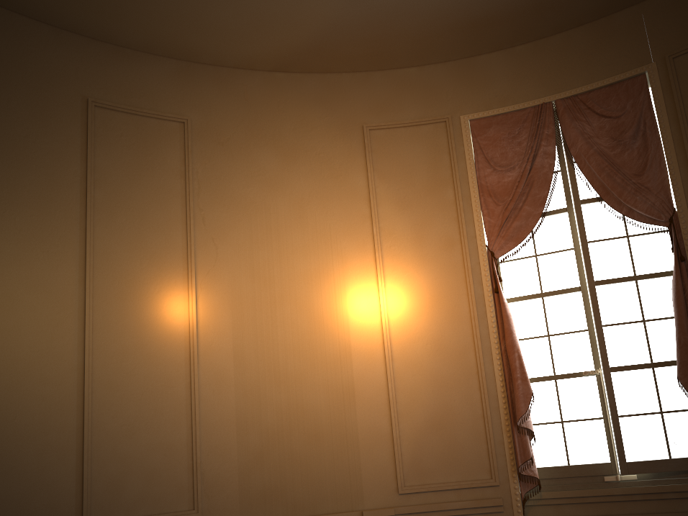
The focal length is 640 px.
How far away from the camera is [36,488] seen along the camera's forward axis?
11.9 ft

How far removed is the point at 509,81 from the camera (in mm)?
5035

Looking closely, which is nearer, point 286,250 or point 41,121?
point 41,121

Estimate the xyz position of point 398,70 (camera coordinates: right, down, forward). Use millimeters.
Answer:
(444, -1516, 5268)

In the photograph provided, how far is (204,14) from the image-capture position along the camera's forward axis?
4491 mm

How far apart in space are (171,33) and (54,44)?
30.5 inches

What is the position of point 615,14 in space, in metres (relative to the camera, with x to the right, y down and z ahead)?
(2.01, -1.80, 4.78)

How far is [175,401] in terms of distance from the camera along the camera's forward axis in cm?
418

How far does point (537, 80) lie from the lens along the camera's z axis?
4.95 metres

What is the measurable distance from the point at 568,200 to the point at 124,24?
3.42 meters

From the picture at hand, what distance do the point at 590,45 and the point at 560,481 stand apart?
10.6 feet

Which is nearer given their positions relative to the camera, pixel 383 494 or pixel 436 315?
pixel 383 494

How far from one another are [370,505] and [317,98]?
3.13m

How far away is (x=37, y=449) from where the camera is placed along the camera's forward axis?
12.1 feet

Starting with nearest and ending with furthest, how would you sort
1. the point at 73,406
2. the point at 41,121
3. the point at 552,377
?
1. the point at 73,406
2. the point at 41,121
3. the point at 552,377

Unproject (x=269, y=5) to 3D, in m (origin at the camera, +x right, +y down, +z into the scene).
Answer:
(-0.50, -1.71, 4.45)

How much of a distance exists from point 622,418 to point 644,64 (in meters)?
2.51

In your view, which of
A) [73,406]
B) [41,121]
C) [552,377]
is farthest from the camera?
[552,377]

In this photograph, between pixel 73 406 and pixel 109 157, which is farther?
pixel 109 157

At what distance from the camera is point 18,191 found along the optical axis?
4.03 m

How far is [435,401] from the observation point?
4502 millimetres

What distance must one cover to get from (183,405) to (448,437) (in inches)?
72.2

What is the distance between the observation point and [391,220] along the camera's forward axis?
491 centimetres
